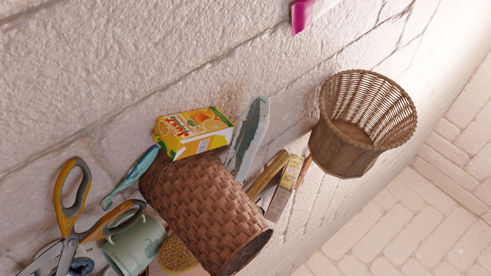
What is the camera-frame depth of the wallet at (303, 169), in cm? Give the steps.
Edge pixels: (311, 155), (294, 189)
True span across the line of sight: about 11.8 cm
Apparent span = sqrt((311 - 294)^2 + (189 - 155)^2) = 38 px
Focal length: about 350 px
Depth = focal length * true span / apparent span = 350 * 11.8 / 38 = 108.7 cm
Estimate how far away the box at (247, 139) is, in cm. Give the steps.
Edge pixels: (268, 98), (233, 176)
True span across the line of sight: about 15.7 cm
Apparent span = sqrt((268 - 233)^2 + (176 - 98)^2) = 85 px
Depth = focal length * true span / apparent span = 350 * 15.7 / 85 = 64.6 cm
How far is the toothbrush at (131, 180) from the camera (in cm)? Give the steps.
Edge pixels: (159, 147), (102, 208)
True span across the line of sight: about 13.4 cm
Apparent span = sqrt((159 - 102)^2 + (208 - 147)^2) = 83 px
Depth = focal length * true span / apparent span = 350 * 13.4 / 83 = 56.5 cm
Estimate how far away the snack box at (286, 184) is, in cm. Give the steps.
Edge pixels: (298, 155), (270, 221)
True span across the line of sight: about 20.1 cm
Apparent span = sqrt((298 - 270)^2 + (221 - 155)^2) = 72 px
Depth = focal length * true span / apparent span = 350 * 20.1 / 72 = 97.7 cm
